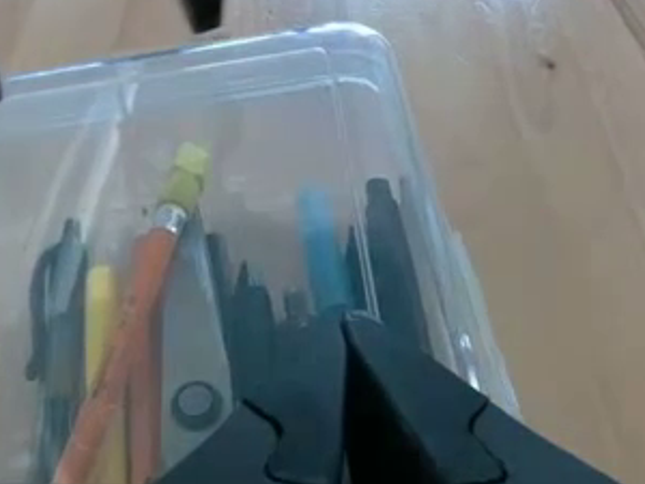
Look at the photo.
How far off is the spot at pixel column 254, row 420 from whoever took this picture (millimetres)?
70 millimetres

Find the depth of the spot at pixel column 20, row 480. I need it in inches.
6 inches

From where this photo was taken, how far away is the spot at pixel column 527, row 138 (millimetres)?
212 millimetres

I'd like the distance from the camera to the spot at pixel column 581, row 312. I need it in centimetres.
17 centimetres

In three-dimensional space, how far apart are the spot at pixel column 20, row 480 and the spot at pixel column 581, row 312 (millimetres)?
139 millimetres

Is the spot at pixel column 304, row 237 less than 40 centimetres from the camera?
yes

